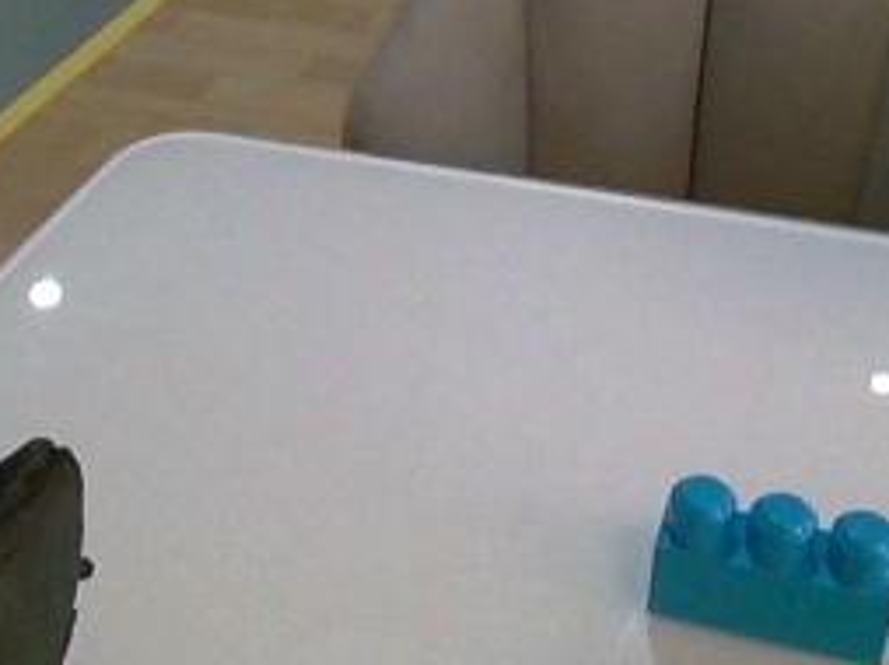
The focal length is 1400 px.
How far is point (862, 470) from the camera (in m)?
0.661
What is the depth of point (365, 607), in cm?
58.1
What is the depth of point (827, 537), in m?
0.547
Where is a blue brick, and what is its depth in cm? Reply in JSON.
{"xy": [757, 572], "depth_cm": 54.5}
